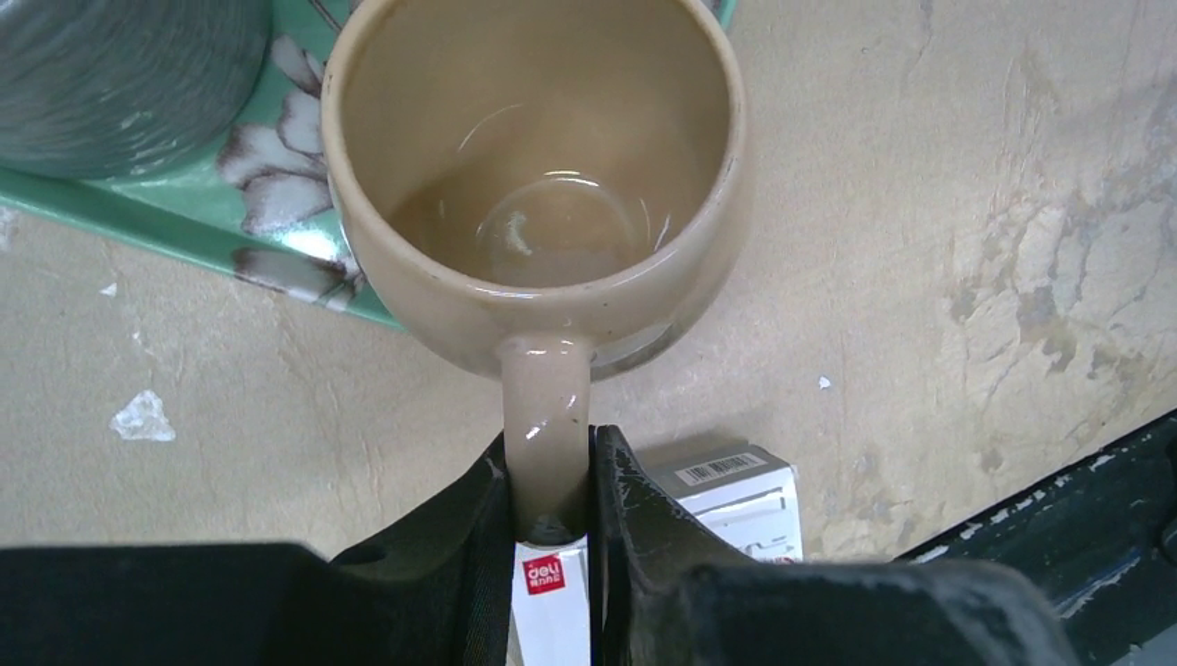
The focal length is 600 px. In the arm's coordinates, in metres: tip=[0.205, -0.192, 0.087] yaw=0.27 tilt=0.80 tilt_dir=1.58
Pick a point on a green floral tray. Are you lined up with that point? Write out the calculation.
Green floral tray: pixel (235, 214)
Where the gripper would land if it went straight down: (566, 439)
Gap right in the image ≈ -0.091 m
Gap up in the image ≈ 0.061 m
Image right, in the arm's axes = (cos(yaw), sin(yaw)) = (cos(0.27), sin(0.27)) = (0.964, 0.267)
Image up, in the arm's axes = (-sin(yaw), cos(yaw)) = (-0.267, 0.964)
Move = gap right * image right + gap up * image up = -0.091 * (0.964, 0.267) + 0.061 * (-0.267, 0.964) = (-0.104, 0.035) m
New position = tip + move = (0.205, -0.192) + (-0.104, 0.035) = (0.101, -0.157) m
Distance to move = sqrt((-0.104)^2 + 0.035^2) = 0.110 m
Lined up (within 0.02 m)? 0.110 >= 0.02, so no
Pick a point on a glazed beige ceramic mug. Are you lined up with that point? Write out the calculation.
Glazed beige ceramic mug: pixel (537, 118)
Where the gripper would land if it went straight down: (566, 439)
Gap right in the image ≈ -0.005 m
Gap up in the image ≈ 0.081 m
Image right, in the arm's axes = (cos(yaw), sin(yaw)) = (cos(0.27), sin(0.27)) = (0.964, 0.267)
Image up, in the arm's axes = (-sin(yaw), cos(yaw)) = (-0.267, 0.964)
Move = gap right * image right + gap up * image up = -0.005 * (0.964, 0.267) + 0.081 * (-0.267, 0.964) = (-0.026, 0.077) m
New position = tip + move = (0.205, -0.192) + (-0.026, 0.077) = (0.179, -0.115) m
Distance to move = sqrt((-0.026)^2 + 0.077^2) = 0.081 m
Lined up (within 0.02 m)? 0.081 >= 0.02, so no
